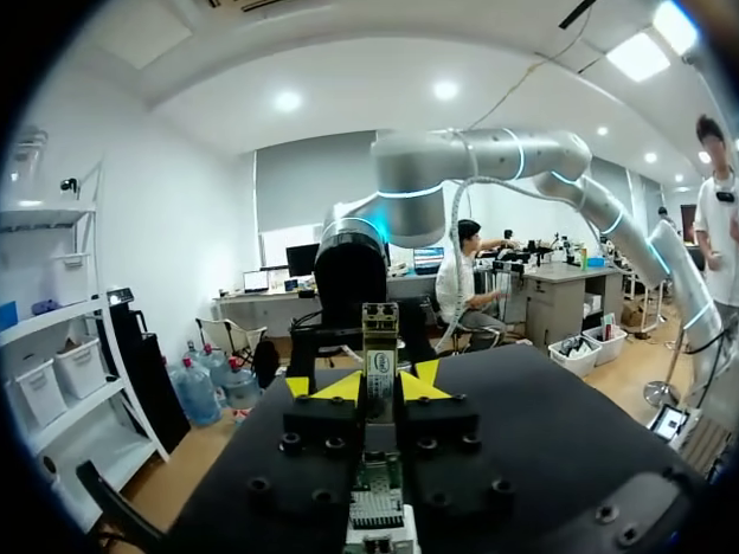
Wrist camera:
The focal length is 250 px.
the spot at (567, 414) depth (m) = 0.27
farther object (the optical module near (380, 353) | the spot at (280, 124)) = spot at (280, 124)
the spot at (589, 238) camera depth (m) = 2.12
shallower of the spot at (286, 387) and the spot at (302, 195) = spot at (286, 387)
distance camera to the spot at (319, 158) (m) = 2.80
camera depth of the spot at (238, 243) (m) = 2.86
